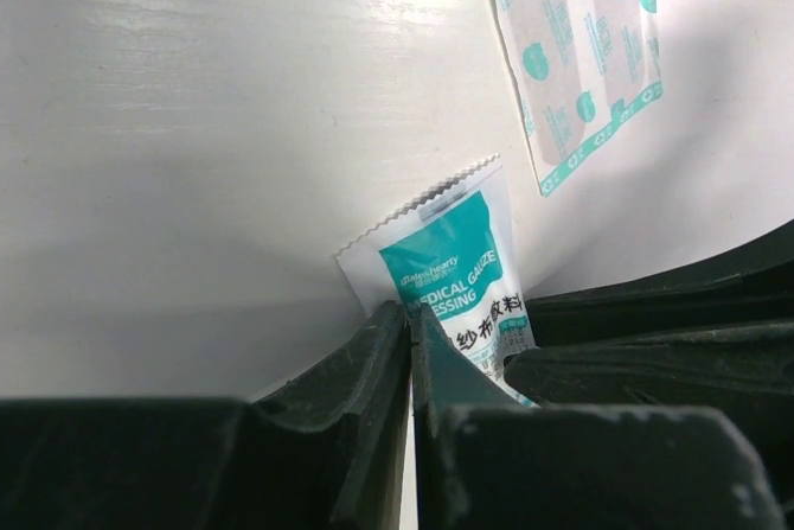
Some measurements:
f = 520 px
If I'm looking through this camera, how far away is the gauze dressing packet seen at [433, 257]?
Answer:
14 centimeters.
